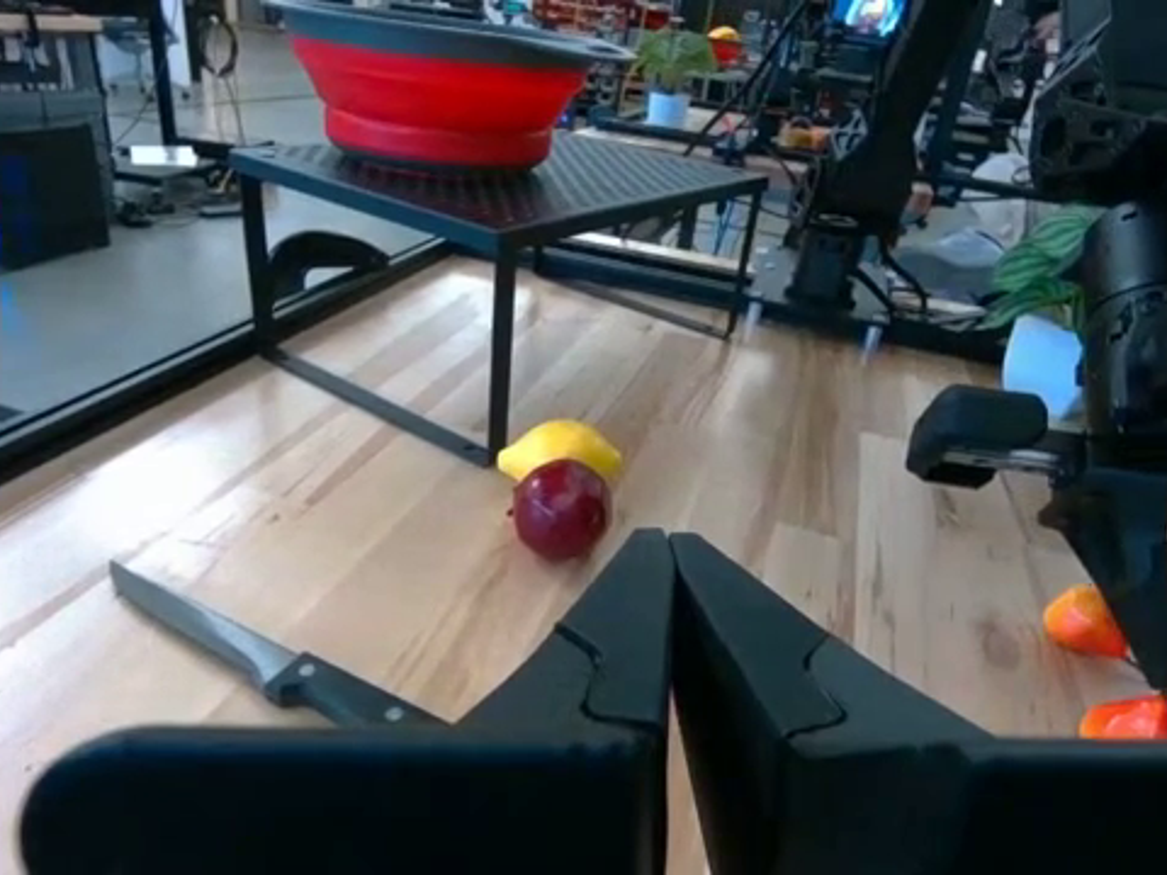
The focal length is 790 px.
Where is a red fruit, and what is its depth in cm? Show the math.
Position in the image: (562, 501)
Opposite edges: (526, 543), (595, 475)
Size in pixels = √((595 − 526)² + (543 − 475)²) = 97 px
Actual size ≈ 4.6 cm
Distance = focal length × actual size ÷ size in pixels = 790 × 4.6 ÷ 97 = 37.5 cm
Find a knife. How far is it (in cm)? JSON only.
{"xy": [297, 679], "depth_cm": 28.7}
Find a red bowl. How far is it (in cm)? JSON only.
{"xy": [443, 88], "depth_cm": 42.1}
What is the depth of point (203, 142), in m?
3.873
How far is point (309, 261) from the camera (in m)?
0.647
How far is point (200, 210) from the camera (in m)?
3.841
